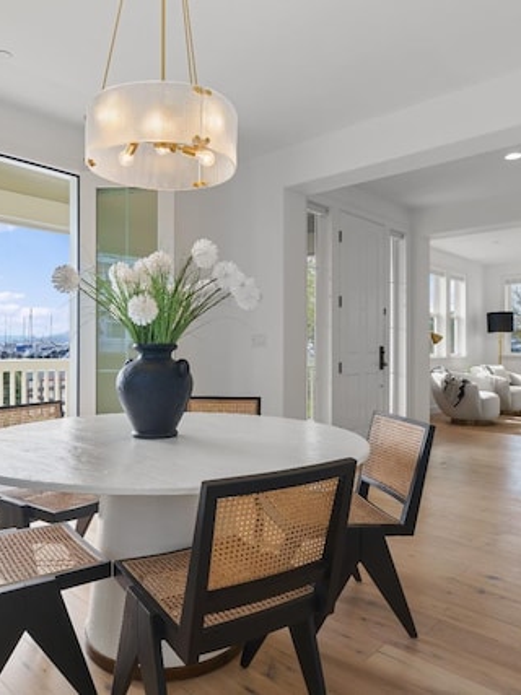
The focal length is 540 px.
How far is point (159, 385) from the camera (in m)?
1.86
